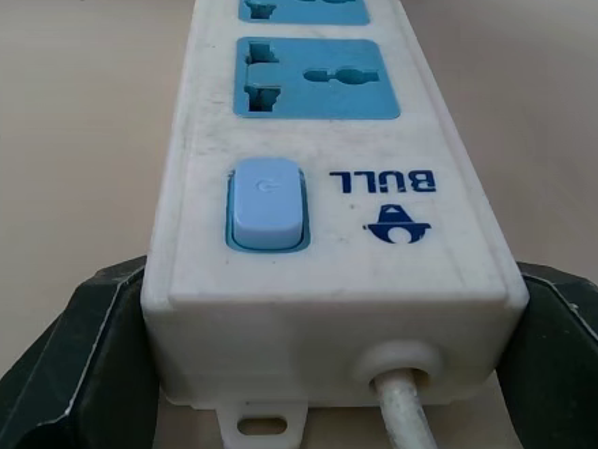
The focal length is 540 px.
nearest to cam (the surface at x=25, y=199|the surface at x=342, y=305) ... The surface at x=342, y=305.
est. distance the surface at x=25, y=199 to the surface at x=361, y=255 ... 9.1 cm.
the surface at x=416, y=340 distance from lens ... 7.8 cm.
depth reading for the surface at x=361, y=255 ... 7.7 cm.
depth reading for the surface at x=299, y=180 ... 8.2 cm.
